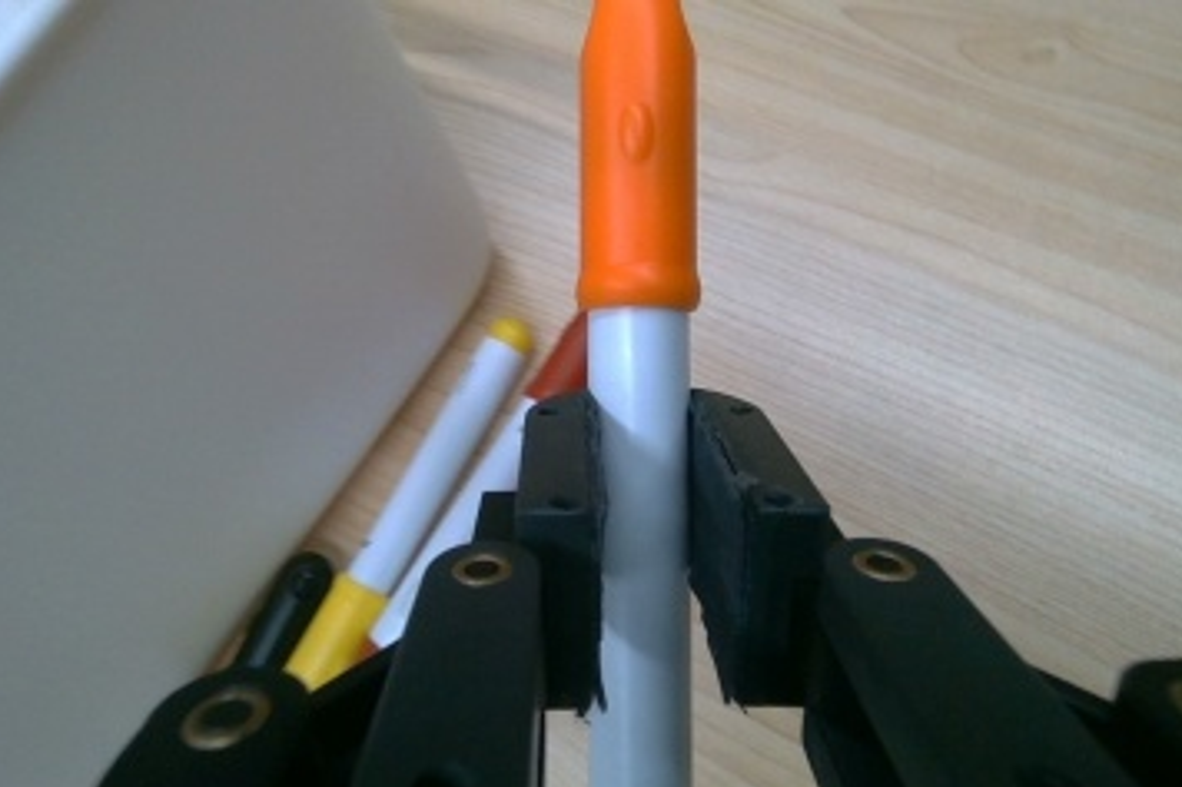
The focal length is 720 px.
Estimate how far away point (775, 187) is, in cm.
22.8
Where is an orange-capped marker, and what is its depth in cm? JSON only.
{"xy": [639, 184], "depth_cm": 9.7}
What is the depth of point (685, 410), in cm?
10.0
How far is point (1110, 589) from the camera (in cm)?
17.4
